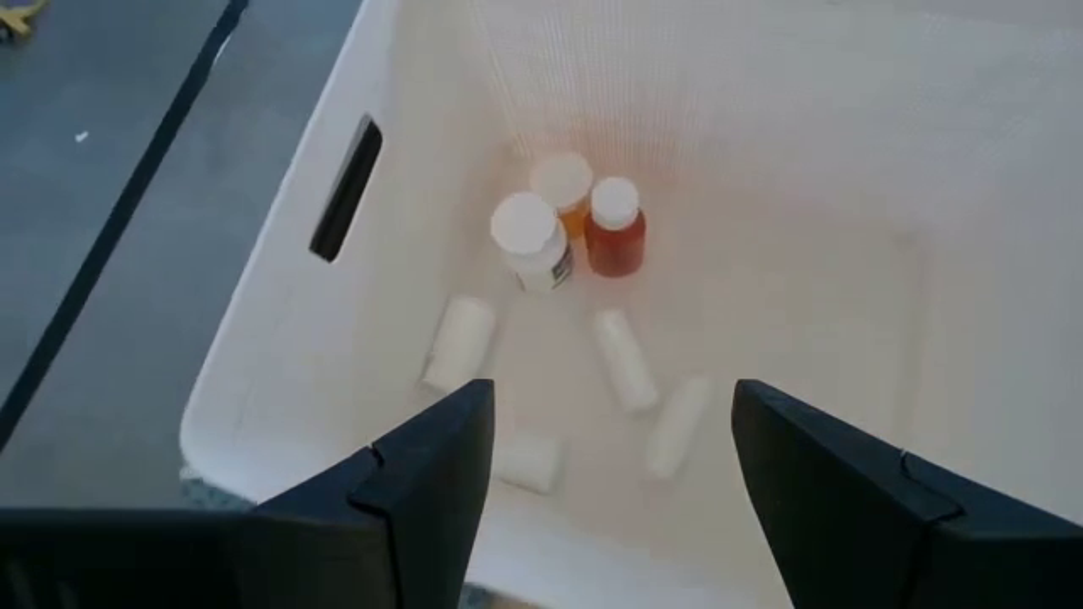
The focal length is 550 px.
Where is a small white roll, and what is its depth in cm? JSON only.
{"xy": [689, 398], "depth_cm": 40.0}
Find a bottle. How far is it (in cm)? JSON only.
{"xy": [615, 229], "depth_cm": 35.0}
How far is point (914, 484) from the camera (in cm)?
6.3
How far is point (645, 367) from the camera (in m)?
0.406
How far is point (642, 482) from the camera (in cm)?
38.4
